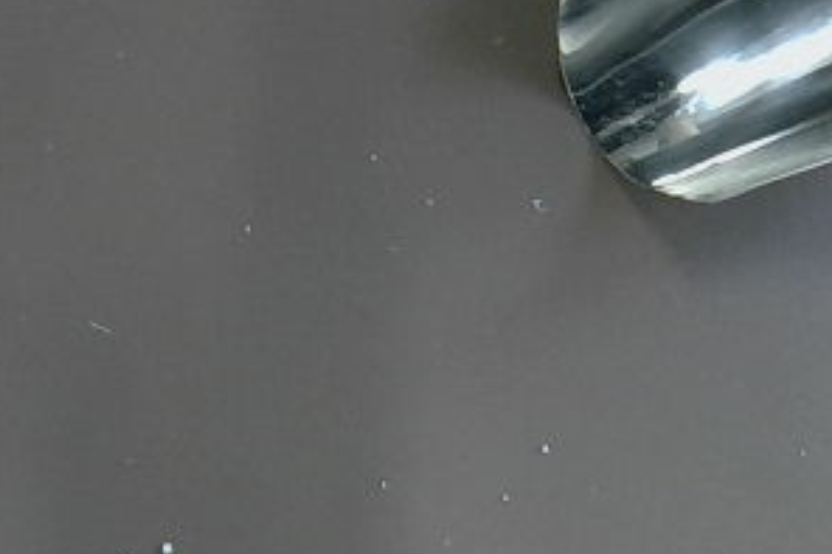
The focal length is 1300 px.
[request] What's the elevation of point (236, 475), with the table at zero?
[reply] about 0.000m
